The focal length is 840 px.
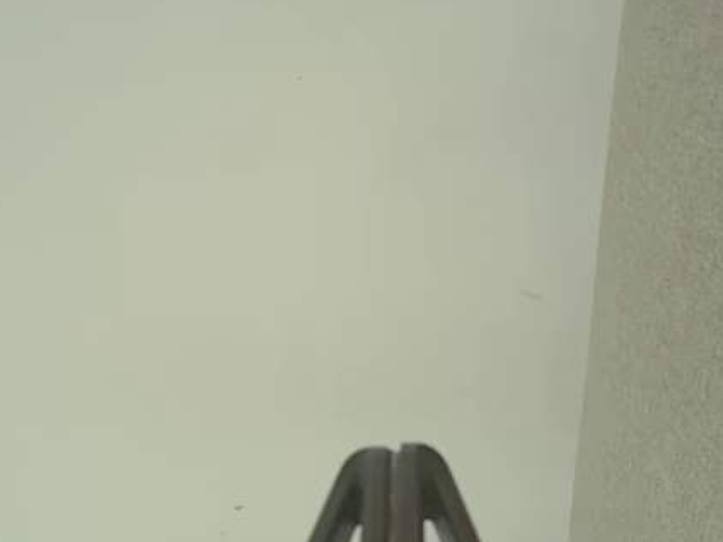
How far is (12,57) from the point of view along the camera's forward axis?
536 millimetres

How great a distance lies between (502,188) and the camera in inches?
22.50

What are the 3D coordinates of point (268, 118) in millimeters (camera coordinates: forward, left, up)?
(554, 58, 94)

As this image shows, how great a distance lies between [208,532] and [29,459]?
0.14 meters

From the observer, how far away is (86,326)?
1.869 feet

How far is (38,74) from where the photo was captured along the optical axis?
539 mm

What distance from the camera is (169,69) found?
21.50 inches

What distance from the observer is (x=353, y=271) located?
1.883 ft

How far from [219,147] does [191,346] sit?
134mm

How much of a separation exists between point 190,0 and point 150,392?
254mm

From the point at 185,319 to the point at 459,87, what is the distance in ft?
0.78

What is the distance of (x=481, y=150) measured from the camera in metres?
0.57

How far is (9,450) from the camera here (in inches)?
23.17

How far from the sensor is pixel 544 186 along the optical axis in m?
0.57

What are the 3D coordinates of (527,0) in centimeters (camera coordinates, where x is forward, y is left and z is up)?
(54.3, -10.4, 16.7)

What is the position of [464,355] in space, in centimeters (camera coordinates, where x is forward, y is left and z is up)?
(58.8, -7.3, -6.0)

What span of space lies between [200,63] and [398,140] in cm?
13.1
